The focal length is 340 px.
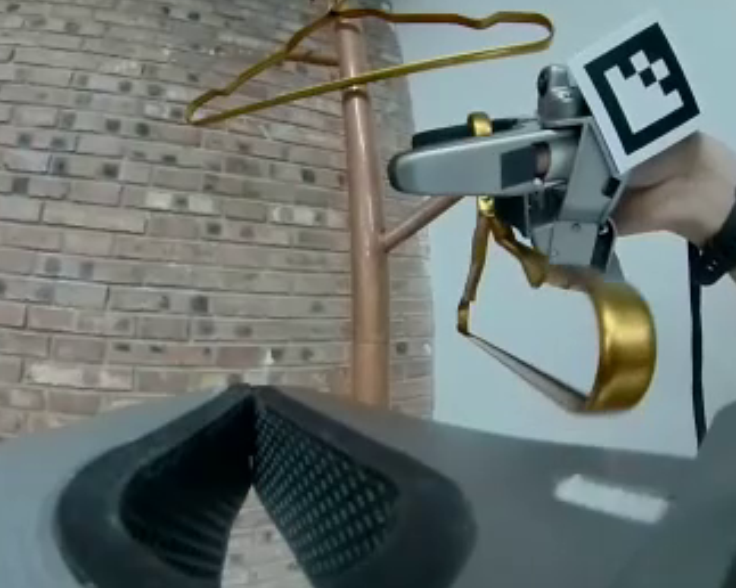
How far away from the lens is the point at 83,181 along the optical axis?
1.724 ft

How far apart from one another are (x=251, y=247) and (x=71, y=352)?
1.513 feet

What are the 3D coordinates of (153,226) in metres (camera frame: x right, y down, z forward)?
(-0.449, -0.134, 0.623)

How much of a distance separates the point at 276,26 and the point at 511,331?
1.06 metres

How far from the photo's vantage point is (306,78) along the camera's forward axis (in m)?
0.87

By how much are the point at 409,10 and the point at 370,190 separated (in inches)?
48.16

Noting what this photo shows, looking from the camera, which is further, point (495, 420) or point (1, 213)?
point (495, 420)

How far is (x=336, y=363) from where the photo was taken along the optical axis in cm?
88.6

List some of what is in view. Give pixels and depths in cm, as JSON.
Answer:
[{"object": "pole", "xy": [358, 215], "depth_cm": 29.8}]

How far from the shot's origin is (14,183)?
1.420 feet

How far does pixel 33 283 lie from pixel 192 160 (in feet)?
1.49

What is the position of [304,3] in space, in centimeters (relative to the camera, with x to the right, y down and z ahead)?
(-14.2, -95.4, 88.7)

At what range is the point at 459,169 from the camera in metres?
0.18

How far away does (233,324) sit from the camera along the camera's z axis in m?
0.73

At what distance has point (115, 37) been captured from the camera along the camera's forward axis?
0.54 m

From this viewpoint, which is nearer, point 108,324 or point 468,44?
point 108,324

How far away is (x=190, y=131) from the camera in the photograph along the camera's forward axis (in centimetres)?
66.9

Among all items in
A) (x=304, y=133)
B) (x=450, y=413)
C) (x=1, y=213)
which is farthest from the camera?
(x=450, y=413)
